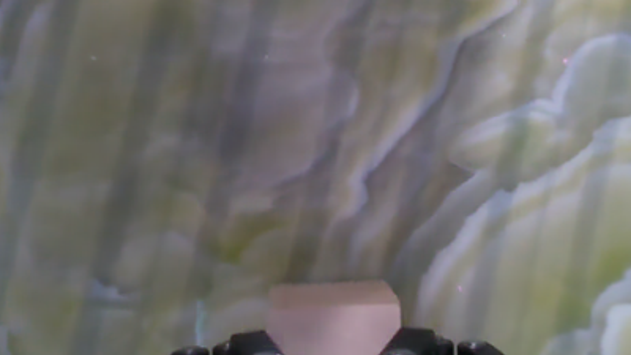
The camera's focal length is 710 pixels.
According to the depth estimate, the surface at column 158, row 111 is 30 centimetres from the camera.
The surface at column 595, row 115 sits 31 centimetres from the camera.
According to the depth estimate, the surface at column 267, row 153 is 30 centimetres from the camera.
